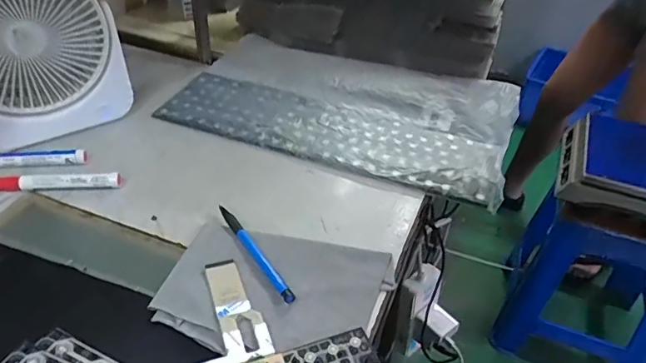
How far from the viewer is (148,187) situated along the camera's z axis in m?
0.527

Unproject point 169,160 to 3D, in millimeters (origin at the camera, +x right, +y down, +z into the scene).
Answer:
(-175, -24, 556)

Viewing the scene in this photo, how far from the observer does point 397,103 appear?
26.11 inches

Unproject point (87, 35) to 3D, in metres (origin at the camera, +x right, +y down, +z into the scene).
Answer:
(-0.268, -0.166, 0.554)

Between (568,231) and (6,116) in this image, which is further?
(568,231)

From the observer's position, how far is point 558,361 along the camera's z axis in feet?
4.587

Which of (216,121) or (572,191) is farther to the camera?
(572,191)

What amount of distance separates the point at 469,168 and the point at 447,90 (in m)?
0.160

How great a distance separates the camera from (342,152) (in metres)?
0.577

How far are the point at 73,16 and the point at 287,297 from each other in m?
0.389

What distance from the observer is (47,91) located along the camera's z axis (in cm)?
55.2

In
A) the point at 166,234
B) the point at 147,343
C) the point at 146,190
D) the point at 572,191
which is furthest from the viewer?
the point at 572,191

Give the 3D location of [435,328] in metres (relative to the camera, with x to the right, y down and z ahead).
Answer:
(0.197, 0.256, 0.848)

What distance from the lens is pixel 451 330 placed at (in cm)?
84.5

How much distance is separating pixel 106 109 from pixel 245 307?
336 mm

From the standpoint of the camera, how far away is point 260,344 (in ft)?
1.235

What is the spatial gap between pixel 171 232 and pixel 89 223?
8.4 cm

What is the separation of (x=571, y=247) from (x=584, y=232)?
7.1 cm

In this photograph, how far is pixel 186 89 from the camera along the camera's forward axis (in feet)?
2.220

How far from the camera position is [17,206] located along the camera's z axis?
498 millimetres

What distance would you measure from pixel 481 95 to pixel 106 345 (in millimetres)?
535

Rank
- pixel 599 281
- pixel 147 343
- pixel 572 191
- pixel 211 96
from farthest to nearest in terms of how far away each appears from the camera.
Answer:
pixel 599 281, pixel 572 191, pixel 211 96, pixel 147 343

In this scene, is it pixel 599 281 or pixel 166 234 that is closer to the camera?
pixel 166 234
